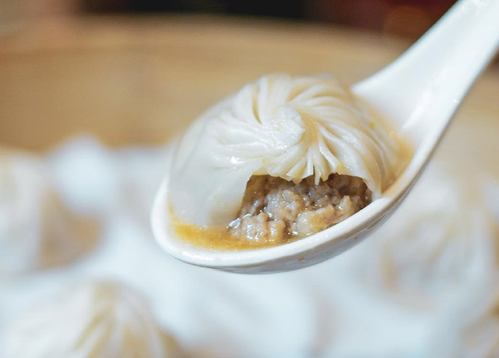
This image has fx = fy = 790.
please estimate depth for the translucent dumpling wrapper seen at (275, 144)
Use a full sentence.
In this image, the depth of the translucent dumpling wrapper seen at (275, 144) is roughly 0.17 m.

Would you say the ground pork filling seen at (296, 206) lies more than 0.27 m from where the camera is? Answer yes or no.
No

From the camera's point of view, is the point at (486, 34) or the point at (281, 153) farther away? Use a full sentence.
Comparing how far the point at (281, 153) and the point at (486, 34) are from the camera, the farther is the point at (486, 34).

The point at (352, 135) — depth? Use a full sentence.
From the lens, the point at (352, 135) is about 0.17 m away.

